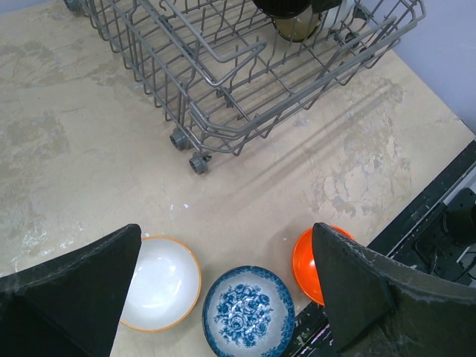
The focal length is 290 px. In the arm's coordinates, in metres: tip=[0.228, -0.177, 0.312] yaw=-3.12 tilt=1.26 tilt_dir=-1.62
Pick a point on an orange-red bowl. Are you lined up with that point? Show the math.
Orange-red bowl: pixel (305, 271)
Spot straight below the gripper: (196, 277)
Error right in the image ≈ 0.159 m
Error up in the image ≈ 0.014 m
Image right, in the arm's axes = (cos(yaw), sin(yaw)) = (cos(-3.12), sin(-3.12)) = (-1.000, -0.022)
Image up, in the arm's axes = (-sin(yaw), cos(yaw)) = (0.022, -1.000)
Move = error right * image right + error up * image up = 0.159 * (-1.000, -0.022) + 0.014 * (0.022, -1.000) = (-0.159, -0.017) m
Goal = tip + move = (0.228, -0.177) + (-0.159, -0.017) = (0.069, -0.194) m
Distance to move = sqrt((-0.159)^2 + (-0.017)^2) = 0.160 m
Lined up (within 0.02 m)? 0.160 >= 0.02, so no
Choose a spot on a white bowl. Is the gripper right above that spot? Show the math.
White bowl: pixel (166, 282)
Spot straight below the gripper: (196, 277)
Error right in the image ≈ -0.038 m
Error up in the image ≈ -0.004 m
Image right, in the arm's axes = (cos(yaw), sin(yaw)) = (cos(-3.12), sin(-3.12)) = (-1.000, -0.022)
Image up, in the arm's axes = (-sin(yaw), cos(yaw)) = (0.022, -1.000)
Move = error right * image right + error up * image up = -0.038 * (-1.000, -0.022) + (-0.004) * (0.022, -1.000) = (0.038, 0.005) m
Goal = tip + move = (0.228, -0.177) + (0.038, 0.005) = (0.266, -0.172) m
Distance to move = sqrt(0.038^2 + 0.005^2) = 0.038 m
Lined up (within 0.02 m)? 0.038 >= 0.02, so no
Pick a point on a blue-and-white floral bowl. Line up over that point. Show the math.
Blue-and-white floral bowl: pixel (248, 306)
Spot straight below the gripper: (196, 277)
Error right in the image ≈ 0.077 m
Error up in the image ≈ -0.034 m
Image right, in the arm's axes = (cos(yaw), sin(yaw)) = (cos(-3.12), sin(-3.12)) = (-1.000, -0.022)
Image up, in the arm's axes = (-sin(yaw), cos(yaw)) = (0.022, -1.000)
Move = error right * image right + error up * image up = 0.077 * (-1.000, -0.022) + (-0.034) * (0.022, -1.000) = (-0.078, 0.032) m
Goal = tip + move = (0.228, -0.177) + (-0.078, 0.032) = (0.150, -0.145) m
Distance to move = sqrt((-0.078)^2 + 0.032^2) = 0.084 m
Lined up to begin with (within 0.02 m)? 0.084 >= 0.02, so no
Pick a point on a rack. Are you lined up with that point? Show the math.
Rack: pixel (224, 96)
Spot straight below the gripper: (196, 277)
Error right in the image ≈ 0.034 m
Error up in the image ≈ 0.324 m
Image right, in the arm's axes = (cos(yaw), sin(yaw)) = (cos(-3.12), sin(-3.12)) = (-1.000, -0.022)
Image up, in the arm's axes = (-sin(yaw), cos(yaw)) = (0.022, -1.000)
Move = error right * image right + error up * image up = 0.034 * (-1.000, -0.022) + 0.324 * (0.022, -1.000) = (-0.027, -0.325) m
Goal = tip + move = (0.228, -0.177) + (-0.027, -0.325) = (0.201, -0.502) m
Distance to move = sqrt((-0.027)^2 + (-0.325)^2) = 0.326 m
Lined up (within 0.02 m)? 0.326 >= 0.02, so no
